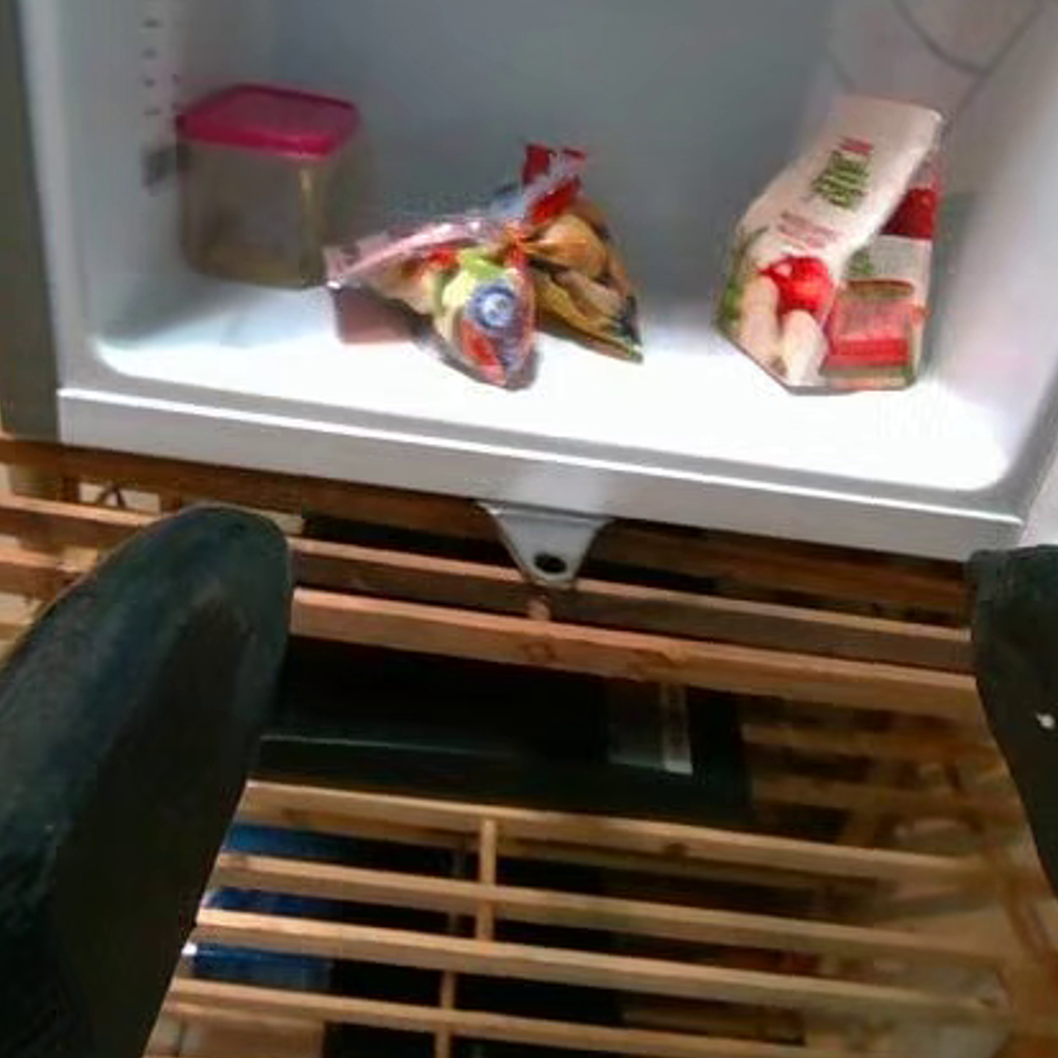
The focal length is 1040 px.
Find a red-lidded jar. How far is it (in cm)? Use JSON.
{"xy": [261, 185], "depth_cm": 43.9}
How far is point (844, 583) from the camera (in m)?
0.422
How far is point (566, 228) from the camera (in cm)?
44.3
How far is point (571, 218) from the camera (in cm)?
44.7
